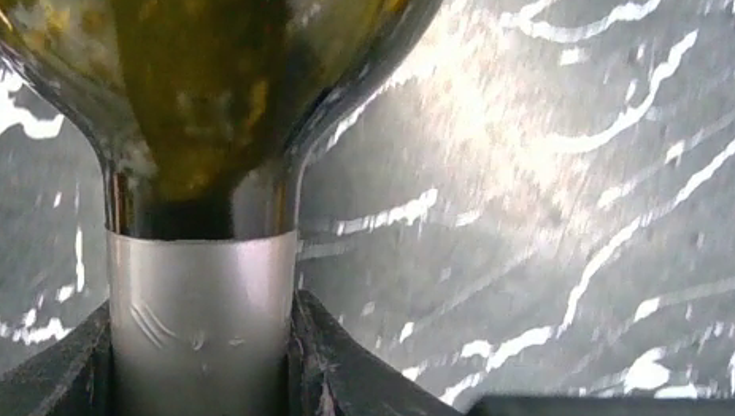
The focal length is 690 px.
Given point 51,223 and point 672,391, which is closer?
point 51,223

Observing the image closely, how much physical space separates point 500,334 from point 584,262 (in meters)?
0.029

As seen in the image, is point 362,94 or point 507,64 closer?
point 362,94

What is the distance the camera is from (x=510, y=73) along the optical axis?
17.9 cm

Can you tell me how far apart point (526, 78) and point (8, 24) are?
0.420 feet

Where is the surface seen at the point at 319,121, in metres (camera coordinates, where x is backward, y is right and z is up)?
(-0.095, -0.007, 0.012)

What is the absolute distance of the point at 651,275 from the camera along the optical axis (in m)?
0.195

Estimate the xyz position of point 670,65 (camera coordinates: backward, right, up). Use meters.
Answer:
(-0.180, 0.071, 0.034)

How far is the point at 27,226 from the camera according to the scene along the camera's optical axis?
18.4 centimetres

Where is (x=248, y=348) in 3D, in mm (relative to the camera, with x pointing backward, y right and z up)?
(-101, -18, -21)

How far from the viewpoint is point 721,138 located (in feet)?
0.609

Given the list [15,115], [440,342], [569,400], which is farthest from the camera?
[440,342]

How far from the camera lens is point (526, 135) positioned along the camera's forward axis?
0.183 meters

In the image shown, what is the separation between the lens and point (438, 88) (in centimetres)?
17.9

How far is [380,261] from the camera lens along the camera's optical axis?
191 mm

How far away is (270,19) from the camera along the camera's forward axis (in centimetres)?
7.8

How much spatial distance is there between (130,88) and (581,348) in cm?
15.6

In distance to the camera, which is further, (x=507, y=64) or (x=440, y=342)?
(x=440, y=342)

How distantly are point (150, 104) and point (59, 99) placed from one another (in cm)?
1.7

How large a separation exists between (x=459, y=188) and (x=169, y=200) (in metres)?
0.107

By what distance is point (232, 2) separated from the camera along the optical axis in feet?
0.250

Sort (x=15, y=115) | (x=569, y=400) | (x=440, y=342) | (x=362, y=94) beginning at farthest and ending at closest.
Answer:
1. (x=440, y=342)
2. (x=15, y=115)
3. (x=362, y=94)
4. (x=569, y=400)

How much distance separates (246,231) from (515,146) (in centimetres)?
10.4
